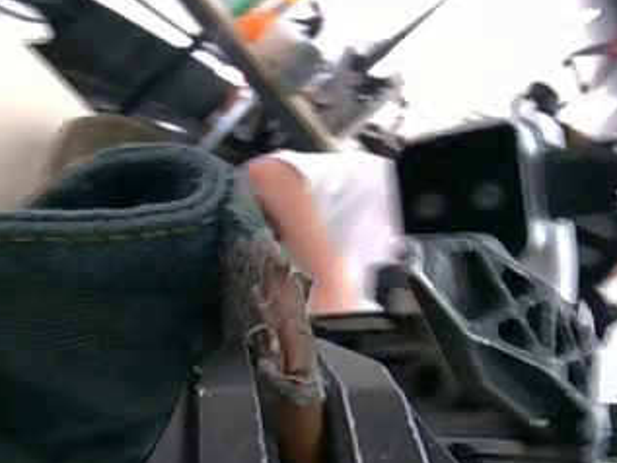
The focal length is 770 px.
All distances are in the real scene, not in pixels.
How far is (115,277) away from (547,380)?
8.9 cm

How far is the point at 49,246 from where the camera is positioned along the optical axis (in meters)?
0.095

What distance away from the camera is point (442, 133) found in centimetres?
23.5

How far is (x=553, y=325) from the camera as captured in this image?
16.7 centimetres

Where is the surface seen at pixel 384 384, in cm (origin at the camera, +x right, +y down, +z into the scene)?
(0.8, 1.5, 7.9)

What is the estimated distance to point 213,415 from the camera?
7.0cm

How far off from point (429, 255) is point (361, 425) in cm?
7.7

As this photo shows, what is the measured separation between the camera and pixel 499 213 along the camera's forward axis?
0.224 meters

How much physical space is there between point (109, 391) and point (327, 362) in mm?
47

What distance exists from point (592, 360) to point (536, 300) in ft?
0.057

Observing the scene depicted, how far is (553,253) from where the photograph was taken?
0.721ft

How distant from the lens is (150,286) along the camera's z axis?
0.100m

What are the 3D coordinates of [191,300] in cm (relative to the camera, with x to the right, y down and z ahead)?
(-1.6, 0.9, 10.3)

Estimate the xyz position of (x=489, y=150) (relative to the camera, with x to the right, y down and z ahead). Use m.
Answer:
(0.050, -0.023, 0.226)

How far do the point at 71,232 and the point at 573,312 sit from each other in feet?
0.400

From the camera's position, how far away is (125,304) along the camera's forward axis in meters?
0.102

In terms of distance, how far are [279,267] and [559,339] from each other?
9.6 cm

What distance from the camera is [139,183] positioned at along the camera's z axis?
0.366ft
